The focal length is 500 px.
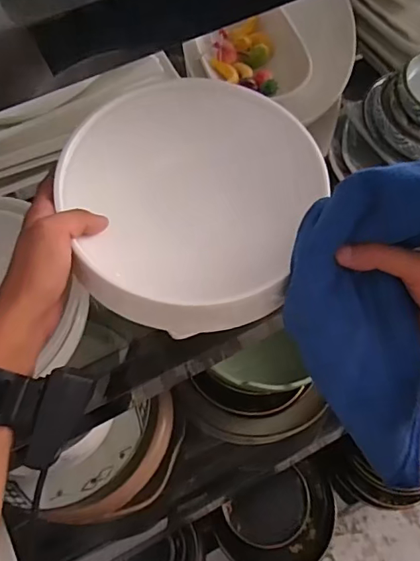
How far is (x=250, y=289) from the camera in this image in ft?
1.24

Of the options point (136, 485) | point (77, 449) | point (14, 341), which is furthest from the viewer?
point (136, 485)

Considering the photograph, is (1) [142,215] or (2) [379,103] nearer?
(1) [142,215]

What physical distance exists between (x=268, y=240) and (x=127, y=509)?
1.757ft

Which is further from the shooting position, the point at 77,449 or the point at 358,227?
the point at 77,449

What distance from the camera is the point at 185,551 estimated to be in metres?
1.11

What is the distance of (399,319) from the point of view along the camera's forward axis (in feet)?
1.18

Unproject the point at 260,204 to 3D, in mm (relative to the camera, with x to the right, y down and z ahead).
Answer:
(41, -63, 415)

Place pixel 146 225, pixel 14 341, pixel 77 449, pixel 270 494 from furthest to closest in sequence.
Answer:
pixel 270 494 → pixel 77 449 → pixel 146 225 → pixel 14 341

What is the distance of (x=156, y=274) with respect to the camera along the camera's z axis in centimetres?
38.0

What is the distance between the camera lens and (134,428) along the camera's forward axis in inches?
26.35

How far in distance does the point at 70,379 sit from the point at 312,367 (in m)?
0.18

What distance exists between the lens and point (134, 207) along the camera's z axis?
410mm

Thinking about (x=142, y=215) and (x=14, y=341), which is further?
(x=142, y=215)

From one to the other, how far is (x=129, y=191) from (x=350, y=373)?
0.23 m

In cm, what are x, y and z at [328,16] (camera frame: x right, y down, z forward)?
(17.5, -39.1, 75.0)

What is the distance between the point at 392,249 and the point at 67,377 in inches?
9.46

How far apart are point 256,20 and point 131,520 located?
951 mm

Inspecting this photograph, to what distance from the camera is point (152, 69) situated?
681 millimetres

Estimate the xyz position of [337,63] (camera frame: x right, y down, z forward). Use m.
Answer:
(0.174, -0.297, 0.692)

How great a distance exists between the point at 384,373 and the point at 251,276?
117mm

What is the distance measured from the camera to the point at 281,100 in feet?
2.28

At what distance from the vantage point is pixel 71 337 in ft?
1.61
